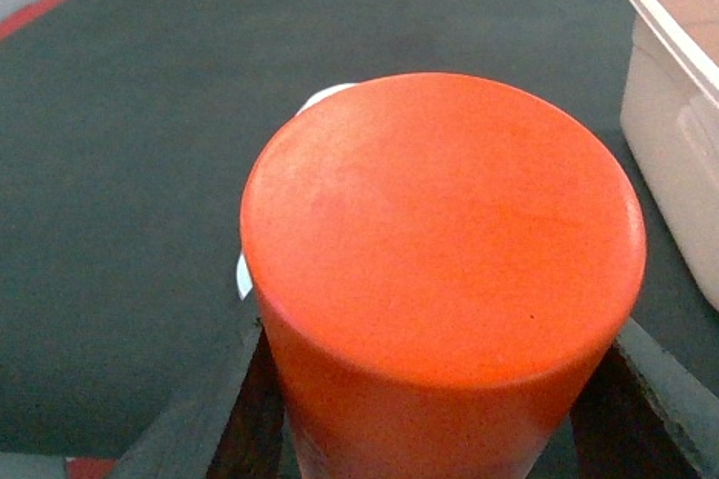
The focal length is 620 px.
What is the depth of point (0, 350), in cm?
37.3
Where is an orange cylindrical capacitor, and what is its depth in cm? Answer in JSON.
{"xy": [442, 245], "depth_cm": 6.6}
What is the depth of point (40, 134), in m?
0.58
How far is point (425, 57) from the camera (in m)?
0.77
